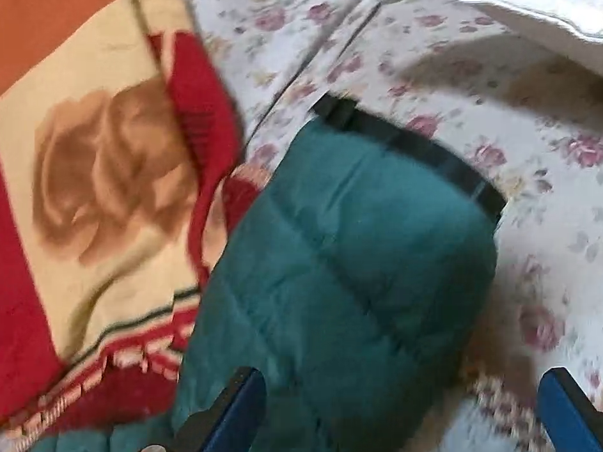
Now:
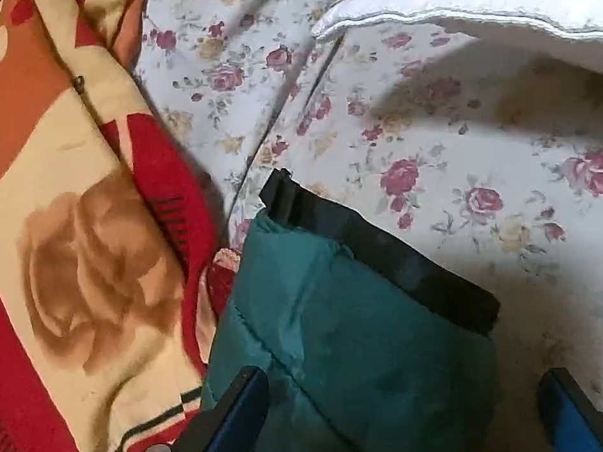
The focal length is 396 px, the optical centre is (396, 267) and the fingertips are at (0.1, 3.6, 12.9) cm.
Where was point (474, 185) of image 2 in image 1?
[483, 143]
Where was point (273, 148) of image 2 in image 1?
[301, 89]
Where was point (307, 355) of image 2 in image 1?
[343, 227]
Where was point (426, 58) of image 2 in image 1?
[454, 40]
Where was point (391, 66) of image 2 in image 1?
[422, 41]
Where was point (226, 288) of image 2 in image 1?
[246, 196]
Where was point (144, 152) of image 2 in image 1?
[184, 67]
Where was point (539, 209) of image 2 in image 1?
[535, 168]
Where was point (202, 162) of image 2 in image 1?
[233, 89]
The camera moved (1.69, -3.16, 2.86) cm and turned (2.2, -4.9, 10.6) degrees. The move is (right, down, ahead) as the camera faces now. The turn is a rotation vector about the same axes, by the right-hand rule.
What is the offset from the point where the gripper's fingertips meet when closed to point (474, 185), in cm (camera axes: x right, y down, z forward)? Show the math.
Same point in image 1: (483, 143)
Lens distortion: too large to triangulate
Depth ≈ 17.3 cm
Right of the camera = (x - centre x) × depth / focal length = (474 - 396) × 17.3 / 396 = 3.4 cm
Down from the camera = (y - centre y) × depth / focal length = (185 - 267) × 17.3 / 396 = -3.6 cm
From the fingertips = (right, down, depth) - fingertips = (3.4, -3.6, 17.3) - (0.1, 3.6, 12.9) = (3.3, -7.2, 4.4) cm
Between the fingers? no
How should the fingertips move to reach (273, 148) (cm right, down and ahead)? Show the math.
Same point in image 1: (301, 89)
Lens distortion: too large to triangulate
Depth ≈ 29.3 cm
Right of the camera ≈ -9.8 cm
Down from the camera ≈ -9.5 cm
From the fingertips = (right, down, depth) - fingertips = (-9.8, -9.5, 29.3) - (0.1, 3.6, 12.9) = (-9.9, -13.1, 16.4) cm
Between the fingers? no
